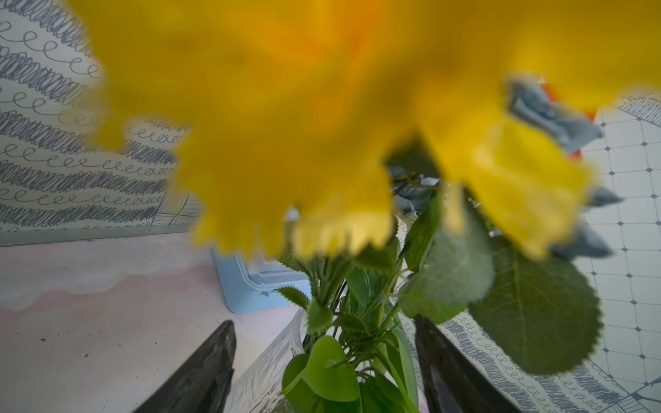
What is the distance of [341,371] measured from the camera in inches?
5.06

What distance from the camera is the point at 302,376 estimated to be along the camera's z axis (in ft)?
0.394

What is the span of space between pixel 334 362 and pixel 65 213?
0.402 m

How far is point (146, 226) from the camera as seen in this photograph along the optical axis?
397mm

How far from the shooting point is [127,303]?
0.940 ft

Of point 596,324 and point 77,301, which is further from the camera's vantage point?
point 77,301

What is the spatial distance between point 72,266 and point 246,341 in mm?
233

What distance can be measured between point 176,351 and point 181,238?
7.23 inches

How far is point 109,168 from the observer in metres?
0.310

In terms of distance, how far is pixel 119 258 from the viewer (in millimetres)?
321

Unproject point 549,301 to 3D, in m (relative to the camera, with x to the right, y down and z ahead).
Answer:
(0.072, 0.030, 0.074)

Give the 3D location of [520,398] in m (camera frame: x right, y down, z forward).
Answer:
(0.388, 0.368, 0.461)

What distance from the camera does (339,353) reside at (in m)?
0.138

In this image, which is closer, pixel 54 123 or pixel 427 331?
pixel 427 331

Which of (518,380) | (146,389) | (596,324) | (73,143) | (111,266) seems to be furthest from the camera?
(518,380)

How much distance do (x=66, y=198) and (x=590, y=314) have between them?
475 millimetres

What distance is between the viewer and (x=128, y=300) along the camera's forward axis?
290mm

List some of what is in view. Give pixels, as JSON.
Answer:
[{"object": "blurred carnation", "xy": [285, 107]}]
